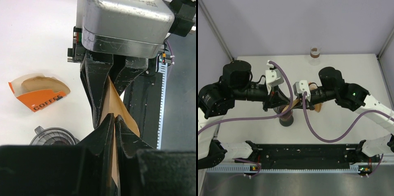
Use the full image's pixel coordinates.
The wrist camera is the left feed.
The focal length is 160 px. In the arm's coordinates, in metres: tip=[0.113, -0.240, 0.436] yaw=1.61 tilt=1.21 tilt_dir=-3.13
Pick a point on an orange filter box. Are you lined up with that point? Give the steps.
Orange filter box: at (39, 92)
Going straight down, the gripper lands at: (107, 144)
Error right in the image: about -0.206 m
Error up in the image: about 0.144 m
Image right, in the arm's axes = (cos(yaw), sin(yaw)) = (cos(1.61), sin(1.61)) = (-0.039, 0.999)
Image up, in the arm's axes = (-sin(yaw), cos(yaw)) = (-0.999, -0.039)
Move = error right * image right + error up * image up = -0.206 * (-0.039, 0.999) + 0.144 * (-0.999, -0.039) = (-0.136, -0.211) m
New position = tip + move = (0.113, -0.240) + (-0.136, -0.211) = (-0.023, -0.451) m
Distance to move = sqrt((-0.136)^2 + (-0.211)^2) = 0.251 m
Lined up (within 0.02 m)? 0.251 >= 0.02, so no
